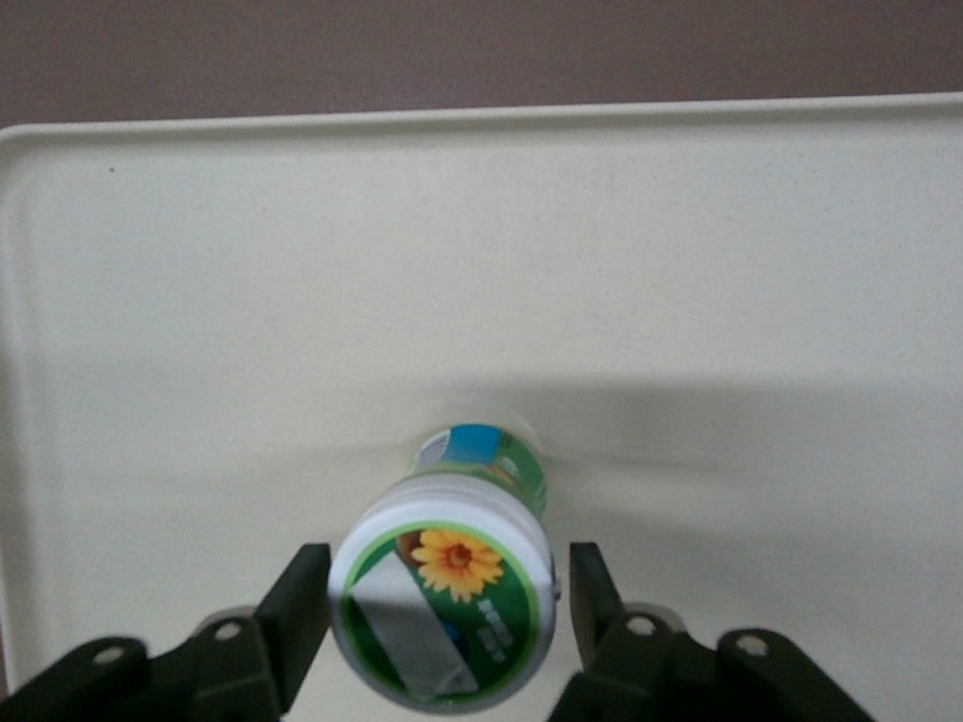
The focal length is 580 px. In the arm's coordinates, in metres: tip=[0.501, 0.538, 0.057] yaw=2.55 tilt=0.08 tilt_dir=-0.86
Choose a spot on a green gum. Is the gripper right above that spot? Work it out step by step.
Green gum: pixel (443, 602)
Going straight down, the gripper lands at: (452, 560)
Gap right in the image ≈ 0.001 m
Gap up in the image ≈ 0.002 m
Image right, in the arm's axes = (cos(yaw), sin(yaw)) = (cos(2.55), sin(2.55)) = (-0.830, 0.558)
Image up, in the arm's axes = (-sin(yaw), cos(yaw)) = (-0.558, -0.830)
Move = gap right × image right + gap up × image up = 0.001 × (-0.830, 0.558) + 0.002 × (-0.558, -0.830) = (-0.002, -0.001) m
New position = tip + move = (0.501, 0.538) + (-0.002, -0.001) = (0.499, 0.537) m
Distance to move = √((-0.002)² + (-0.001)²) = 0.002 m
Lined up (within 0.02 m)? 0.002 < 0.02, so yes
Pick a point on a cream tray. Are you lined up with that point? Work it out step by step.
Cream tray: pixel (753, 301)
Going straight down, the gripper lands at: (452, 560)
Gap right in the image ≈ 0.098 m
Gap up in the image ≈ 0.067 m
Image right, in the arm's axes = (cos(yaw), sin(yaw)) = (cos(2.55), sin(2.55)) = (-0.830, 0.558)
Image up, in the arm's axes = (-sin(yaw), cos(yaw)) = (-0.558, -0.830)
Move = gap right × image right + gap up × image up = 0.098 × (-0.830, 0.558) + 0.067 × (-0.558, -0.830) = (-0.119, -0.001) m
New position = tip + move = (0.501, 0.538) + (-0.119, -0.001) = (0.382, 0.537) m
Distance to move = √((-0.119)² + (-0.001)²) = 0.119 m
Lined up (within 0.02 m)? 0.119 ≥ 0.02, so no
